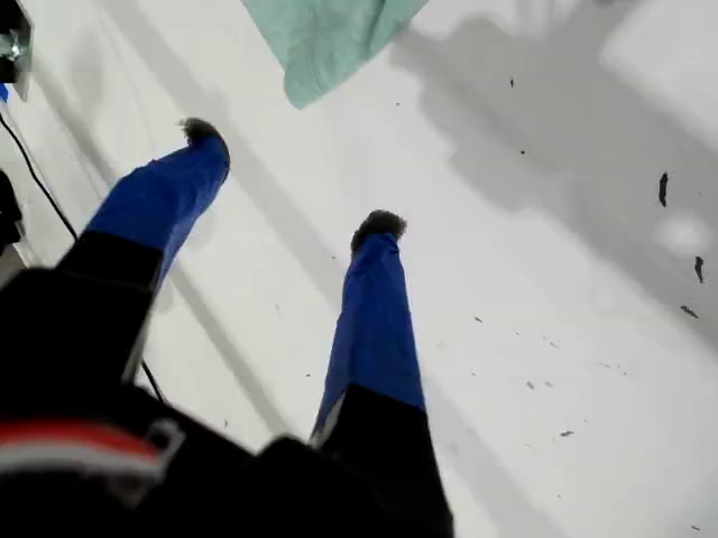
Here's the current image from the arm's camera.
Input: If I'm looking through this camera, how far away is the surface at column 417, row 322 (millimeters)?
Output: 274 mm
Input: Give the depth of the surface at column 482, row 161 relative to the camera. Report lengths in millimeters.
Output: 219 mm
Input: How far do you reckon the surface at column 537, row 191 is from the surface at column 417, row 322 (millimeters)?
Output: 95 mm
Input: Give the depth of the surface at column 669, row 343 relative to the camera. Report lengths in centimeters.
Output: 19.1 cm
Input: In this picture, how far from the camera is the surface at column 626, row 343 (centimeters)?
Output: 20.2 cm
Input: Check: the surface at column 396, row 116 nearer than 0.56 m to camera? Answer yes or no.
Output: yes
